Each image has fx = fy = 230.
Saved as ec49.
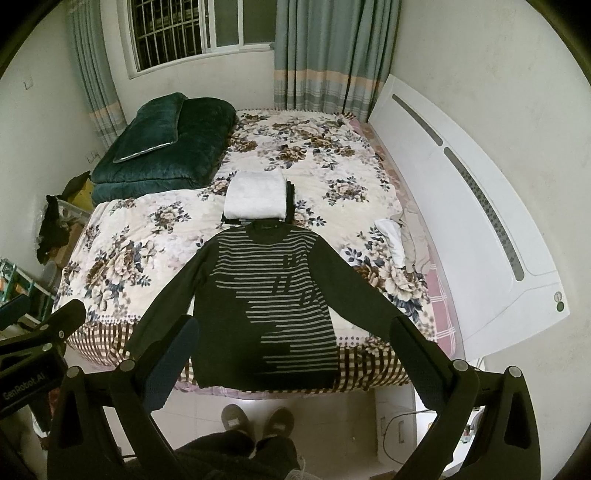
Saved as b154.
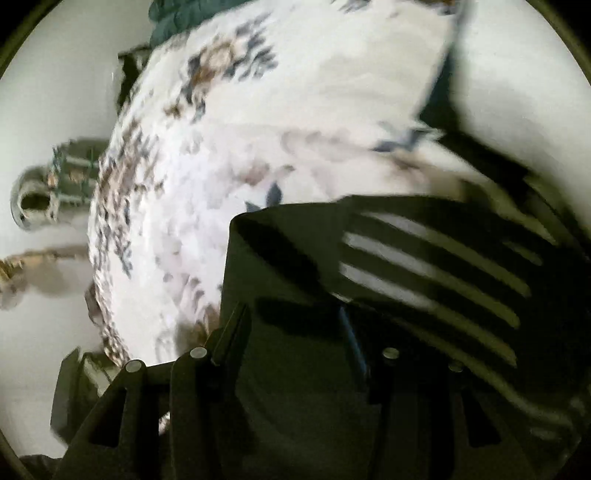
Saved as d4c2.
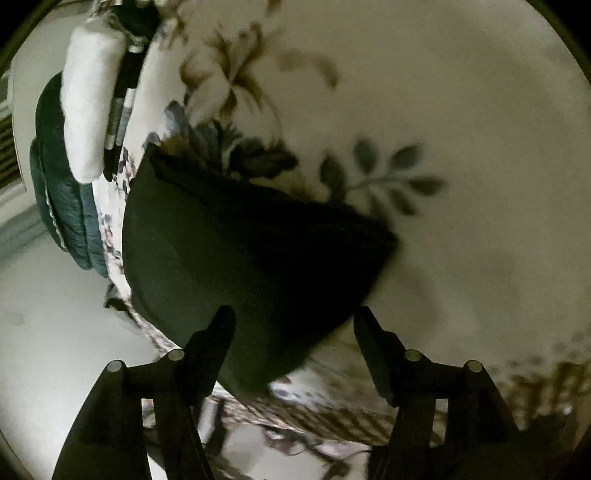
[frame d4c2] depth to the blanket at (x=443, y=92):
6 centimetres
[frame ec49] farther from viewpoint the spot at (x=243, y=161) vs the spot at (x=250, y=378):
the spot at (x=243, y=161)
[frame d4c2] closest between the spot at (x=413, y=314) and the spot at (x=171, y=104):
the spot at (x=413, y=314)
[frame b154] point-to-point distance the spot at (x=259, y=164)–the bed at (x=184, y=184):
9 centimetres
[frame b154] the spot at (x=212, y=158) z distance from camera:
18 centimetres
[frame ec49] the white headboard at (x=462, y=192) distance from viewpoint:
80 centimetres
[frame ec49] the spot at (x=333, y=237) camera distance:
91 centimetres
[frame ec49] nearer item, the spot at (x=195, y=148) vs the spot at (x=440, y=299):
the spot at (x=440, y=299)
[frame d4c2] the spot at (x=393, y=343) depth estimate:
8 centimetres
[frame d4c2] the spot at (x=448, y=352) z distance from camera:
11 centimetres
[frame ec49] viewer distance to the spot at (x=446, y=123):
85 centimetres
